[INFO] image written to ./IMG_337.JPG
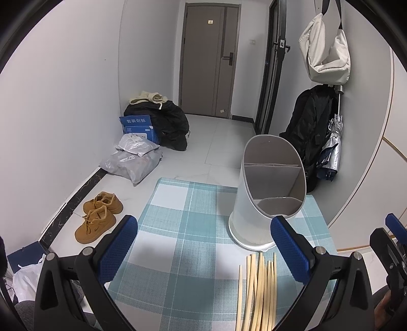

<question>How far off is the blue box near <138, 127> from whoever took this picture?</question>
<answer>116.8 centimetres</answer>
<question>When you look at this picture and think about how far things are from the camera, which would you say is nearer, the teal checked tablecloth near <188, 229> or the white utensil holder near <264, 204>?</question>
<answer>the white utensil holder</answer>
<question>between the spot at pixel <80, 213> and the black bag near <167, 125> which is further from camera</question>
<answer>the black bag near <167, 125></answer>
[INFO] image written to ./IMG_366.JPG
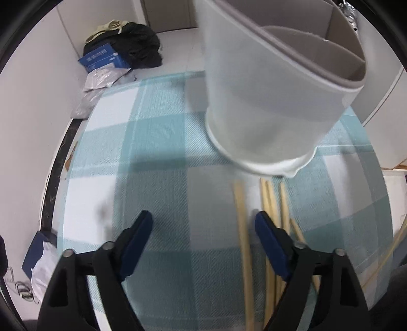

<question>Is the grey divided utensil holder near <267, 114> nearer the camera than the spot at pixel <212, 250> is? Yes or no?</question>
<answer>yes</answer>
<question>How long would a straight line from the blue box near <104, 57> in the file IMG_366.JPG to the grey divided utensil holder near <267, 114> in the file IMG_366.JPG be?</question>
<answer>119.4 centimetres</answer>
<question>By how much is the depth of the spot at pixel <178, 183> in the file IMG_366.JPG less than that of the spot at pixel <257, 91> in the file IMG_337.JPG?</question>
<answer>193.0 centimetres</answer>
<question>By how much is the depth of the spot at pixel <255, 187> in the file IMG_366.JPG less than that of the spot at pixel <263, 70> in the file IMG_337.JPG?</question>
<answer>171.9 centimetres</answer>
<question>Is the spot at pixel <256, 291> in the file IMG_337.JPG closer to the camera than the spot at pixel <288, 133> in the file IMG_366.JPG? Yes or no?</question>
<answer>no</answer>
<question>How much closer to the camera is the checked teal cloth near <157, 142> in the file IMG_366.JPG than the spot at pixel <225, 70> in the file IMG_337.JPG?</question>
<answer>181.9 centimetres</answer>
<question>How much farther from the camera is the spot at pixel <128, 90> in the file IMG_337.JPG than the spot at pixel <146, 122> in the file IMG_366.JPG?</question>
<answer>96.5 centimetres</answer>
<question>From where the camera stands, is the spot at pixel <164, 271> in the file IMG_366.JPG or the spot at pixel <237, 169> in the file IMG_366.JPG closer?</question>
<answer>the spot at pixel <164, 271> in the file IMG_366.JPG</answer>
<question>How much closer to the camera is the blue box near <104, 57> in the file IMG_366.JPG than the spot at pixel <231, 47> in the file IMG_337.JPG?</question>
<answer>105.6 centimetres</answer>
